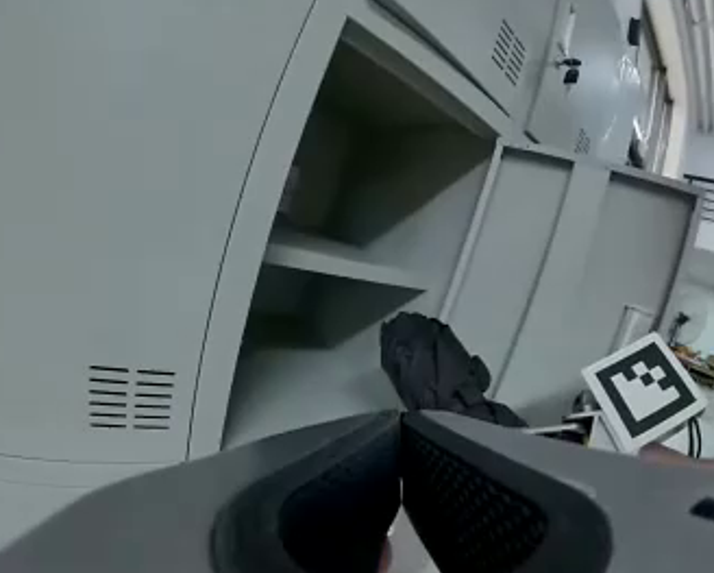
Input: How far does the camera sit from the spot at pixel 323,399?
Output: 46.3 centimeters.
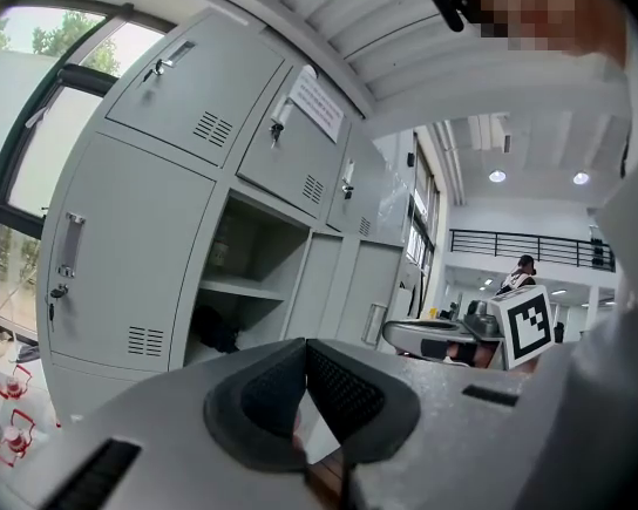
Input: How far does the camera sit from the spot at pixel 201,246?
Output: 29.6 centimeters.
